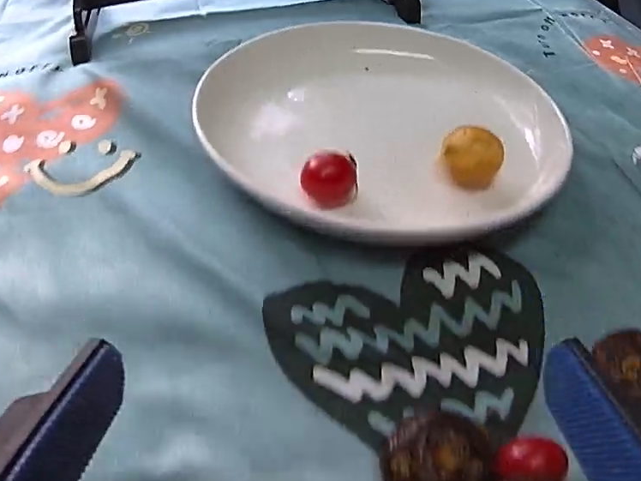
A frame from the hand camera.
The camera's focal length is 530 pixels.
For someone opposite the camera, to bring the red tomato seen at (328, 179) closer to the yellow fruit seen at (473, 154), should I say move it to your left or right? Left.
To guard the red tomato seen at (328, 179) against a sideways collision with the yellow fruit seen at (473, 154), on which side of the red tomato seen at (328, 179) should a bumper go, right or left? Right.
